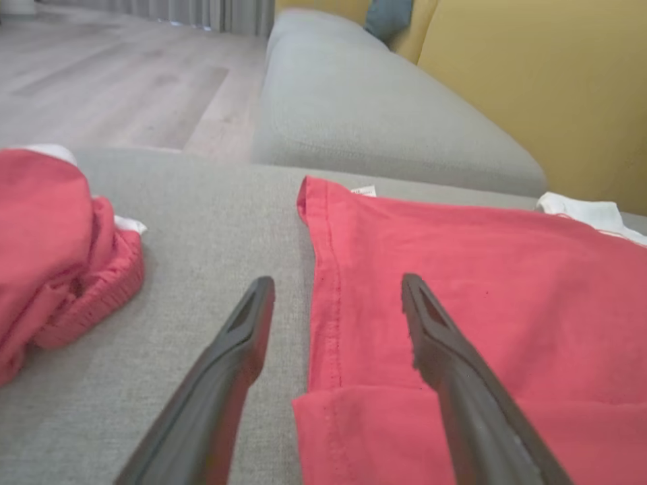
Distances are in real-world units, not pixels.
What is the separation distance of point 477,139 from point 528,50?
367 millimetres

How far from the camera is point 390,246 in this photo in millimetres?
252

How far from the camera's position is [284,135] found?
1.769 ft

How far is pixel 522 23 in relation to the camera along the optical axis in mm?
808

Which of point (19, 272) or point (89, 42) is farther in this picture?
point (89, 42)

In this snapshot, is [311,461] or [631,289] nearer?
[311,461]

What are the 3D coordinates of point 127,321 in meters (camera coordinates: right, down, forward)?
(-0.104, 0.042, 0.176)

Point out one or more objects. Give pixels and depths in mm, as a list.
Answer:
- hem (321, 283): 186 mm

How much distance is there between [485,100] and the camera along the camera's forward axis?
2.979ft

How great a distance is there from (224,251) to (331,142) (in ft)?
1.160

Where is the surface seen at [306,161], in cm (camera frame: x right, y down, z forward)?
(-2.6, -12.7, 52.2)

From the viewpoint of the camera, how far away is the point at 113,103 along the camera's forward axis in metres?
1.367

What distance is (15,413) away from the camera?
0.134 meters

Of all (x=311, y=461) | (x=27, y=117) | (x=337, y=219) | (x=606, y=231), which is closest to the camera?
(x=311, y=461)

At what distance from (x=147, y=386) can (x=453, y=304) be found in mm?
179

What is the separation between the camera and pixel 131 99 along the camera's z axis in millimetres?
1424

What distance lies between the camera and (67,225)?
174 millimetres

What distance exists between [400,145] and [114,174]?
0.420 metres
